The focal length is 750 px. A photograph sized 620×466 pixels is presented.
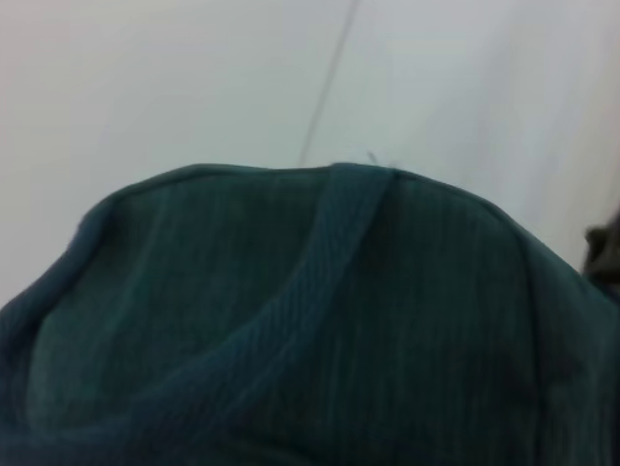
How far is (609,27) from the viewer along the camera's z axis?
1.294 metres

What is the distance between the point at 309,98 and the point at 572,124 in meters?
0.741

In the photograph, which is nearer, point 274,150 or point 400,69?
point 274,150

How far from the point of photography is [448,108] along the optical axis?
90.5 cm

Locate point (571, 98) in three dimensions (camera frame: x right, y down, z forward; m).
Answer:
(0.423, -0.218, 1.239)

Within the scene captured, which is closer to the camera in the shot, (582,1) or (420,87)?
(420,87)

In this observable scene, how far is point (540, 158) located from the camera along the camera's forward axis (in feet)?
3.938

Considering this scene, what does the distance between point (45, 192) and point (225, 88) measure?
173 mm

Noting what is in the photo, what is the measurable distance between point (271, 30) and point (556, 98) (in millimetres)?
699

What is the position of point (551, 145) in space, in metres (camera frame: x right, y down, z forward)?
(0.386, -0.140, 1.220)

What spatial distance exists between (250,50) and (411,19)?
0.247 metres

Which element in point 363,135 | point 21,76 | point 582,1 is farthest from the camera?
point 582,1

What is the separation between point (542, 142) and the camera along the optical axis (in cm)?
118.5

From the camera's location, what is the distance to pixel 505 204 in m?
1.136

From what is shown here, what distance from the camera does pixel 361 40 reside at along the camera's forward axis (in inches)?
28.60

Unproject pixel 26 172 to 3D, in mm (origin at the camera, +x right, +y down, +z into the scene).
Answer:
(-180, -38, 478)

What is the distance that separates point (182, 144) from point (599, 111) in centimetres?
101.9

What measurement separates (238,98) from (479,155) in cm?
49.1

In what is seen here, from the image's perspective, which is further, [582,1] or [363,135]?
[582,1]

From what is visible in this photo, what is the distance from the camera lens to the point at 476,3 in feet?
2.921

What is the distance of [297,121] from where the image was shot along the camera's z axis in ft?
2.233

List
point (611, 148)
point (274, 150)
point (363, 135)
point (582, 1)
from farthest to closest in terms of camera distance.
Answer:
1. point (611, 148)
2. point (582, 1)
3. point (363, 135)
4. point (274, 150)

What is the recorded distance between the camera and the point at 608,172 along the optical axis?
5.018 feet
